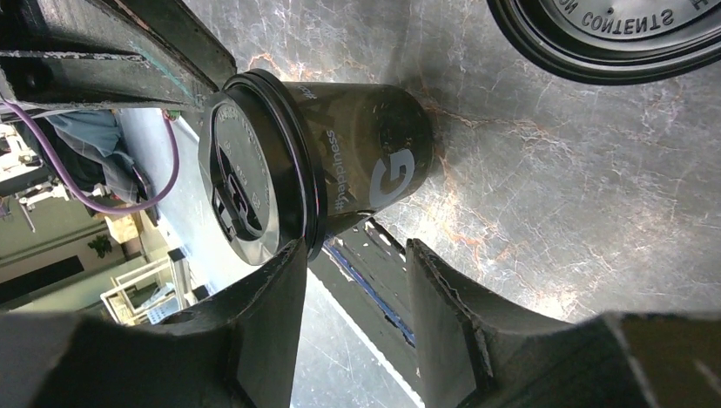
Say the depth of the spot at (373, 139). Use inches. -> Looks like 6.5in.
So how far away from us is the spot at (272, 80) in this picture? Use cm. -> About 14.6cm from the camera.
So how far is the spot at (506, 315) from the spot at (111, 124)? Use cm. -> I get 89.5cm.
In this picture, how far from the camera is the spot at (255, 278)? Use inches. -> I'd estimate 4.0in.
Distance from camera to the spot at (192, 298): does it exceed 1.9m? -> no
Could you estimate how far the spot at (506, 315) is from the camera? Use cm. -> About 7.5cm.
